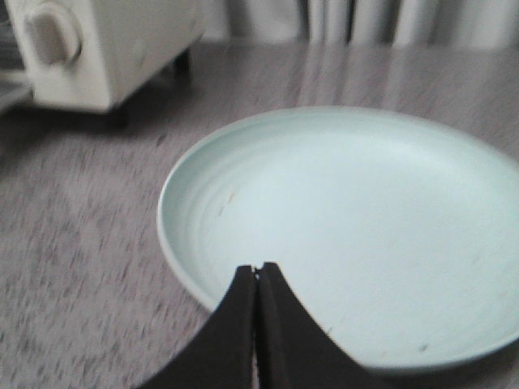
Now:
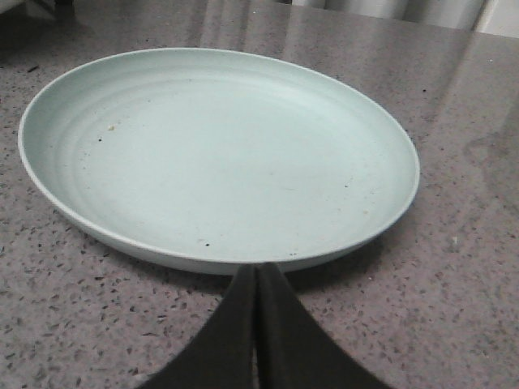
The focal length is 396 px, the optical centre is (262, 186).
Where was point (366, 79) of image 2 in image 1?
[487, 125]
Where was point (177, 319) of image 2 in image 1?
out of view
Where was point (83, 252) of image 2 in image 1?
hidden
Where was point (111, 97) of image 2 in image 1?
[229, 166]
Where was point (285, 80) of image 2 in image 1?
[397, 137]
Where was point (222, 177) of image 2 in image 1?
[338, 250]
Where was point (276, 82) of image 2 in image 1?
[387, 139]
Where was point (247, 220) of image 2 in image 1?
[368, 301]
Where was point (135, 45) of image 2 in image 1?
[245, 107]
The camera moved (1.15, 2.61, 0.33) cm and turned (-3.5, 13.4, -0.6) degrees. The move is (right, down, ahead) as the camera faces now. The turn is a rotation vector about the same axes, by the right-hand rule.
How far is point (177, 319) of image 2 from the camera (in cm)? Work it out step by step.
In image 1: out of view, so can't triangulate
Estimated depth ≈ 14.9 cm
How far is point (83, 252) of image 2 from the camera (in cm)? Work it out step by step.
In image 1: hidden, so can't triangulate
Estimated depth ≈ 16.6 cm
